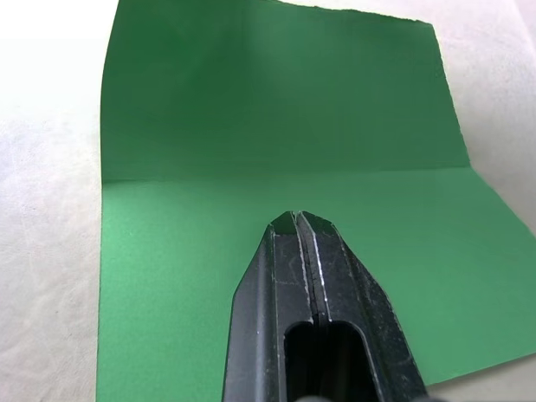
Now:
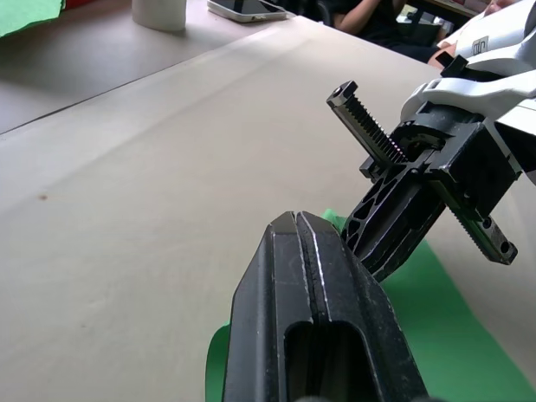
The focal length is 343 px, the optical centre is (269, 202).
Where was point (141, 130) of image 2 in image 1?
out of view
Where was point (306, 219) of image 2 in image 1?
on the gripper
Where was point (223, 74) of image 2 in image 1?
out of view
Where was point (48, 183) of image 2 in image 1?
out of view
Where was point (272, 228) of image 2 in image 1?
on the gripper
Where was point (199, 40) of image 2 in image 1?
out of view
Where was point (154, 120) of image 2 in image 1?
out of view
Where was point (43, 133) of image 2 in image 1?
out of view
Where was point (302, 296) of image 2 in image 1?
on the gripper
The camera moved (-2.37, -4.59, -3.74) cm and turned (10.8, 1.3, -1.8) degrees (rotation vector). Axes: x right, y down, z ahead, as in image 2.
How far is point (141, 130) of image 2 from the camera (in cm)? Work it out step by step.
In image 1: out of view, so can't triangulate
Estimated depth ≈ 25.3 cm
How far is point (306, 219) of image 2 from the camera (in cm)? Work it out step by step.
In image 1: it moves with the camera, so can't triangulate
Estimated depth ≈ 8.3 cm
